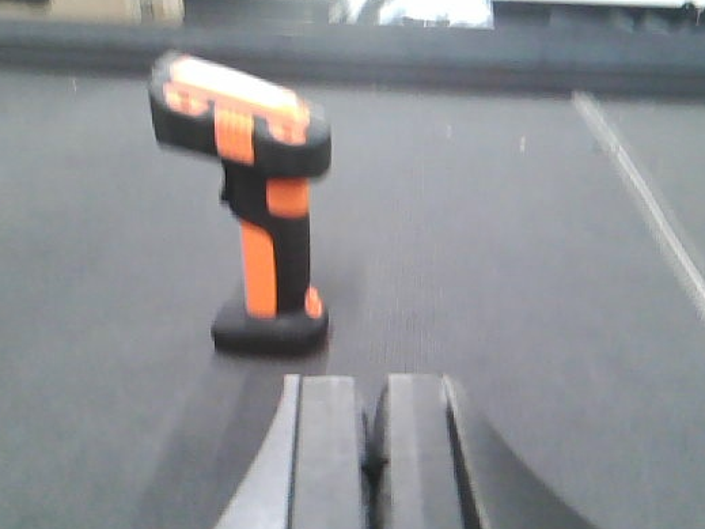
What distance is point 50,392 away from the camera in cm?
42.8

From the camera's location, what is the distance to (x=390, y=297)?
52.4cm

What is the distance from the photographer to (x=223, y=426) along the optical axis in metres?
0.402

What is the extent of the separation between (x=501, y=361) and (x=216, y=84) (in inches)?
10.01

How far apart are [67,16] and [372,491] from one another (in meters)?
1.106

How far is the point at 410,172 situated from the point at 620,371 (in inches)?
14.09

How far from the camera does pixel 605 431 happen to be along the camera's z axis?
39.8cm

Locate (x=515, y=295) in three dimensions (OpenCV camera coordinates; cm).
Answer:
(12.8, 2.5, 52.6)

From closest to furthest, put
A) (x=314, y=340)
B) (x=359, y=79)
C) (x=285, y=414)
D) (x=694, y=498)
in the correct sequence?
(x=285, y=414) → (x=694, y=498) → (x=314, y=340) → (x=359, y=79)

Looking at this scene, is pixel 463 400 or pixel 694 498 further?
pixel 694 498

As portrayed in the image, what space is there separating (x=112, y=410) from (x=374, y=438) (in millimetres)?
355

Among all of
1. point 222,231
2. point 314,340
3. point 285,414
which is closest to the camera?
point 285,414

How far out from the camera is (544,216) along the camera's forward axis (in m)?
0.646

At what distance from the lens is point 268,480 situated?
0.089 meters

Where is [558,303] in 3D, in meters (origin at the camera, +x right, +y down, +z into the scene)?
(0.159, 0.030, 0.516)

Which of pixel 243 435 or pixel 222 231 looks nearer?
pixel 243 435

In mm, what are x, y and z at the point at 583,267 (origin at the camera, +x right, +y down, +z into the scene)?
(194, 2, 564)

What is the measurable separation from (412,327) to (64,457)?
0.775 feet

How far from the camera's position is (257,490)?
0.087 meters

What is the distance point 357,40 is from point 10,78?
51.5cm

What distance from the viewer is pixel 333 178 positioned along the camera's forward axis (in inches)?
28.26

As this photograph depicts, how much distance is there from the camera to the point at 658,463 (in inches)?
14.89
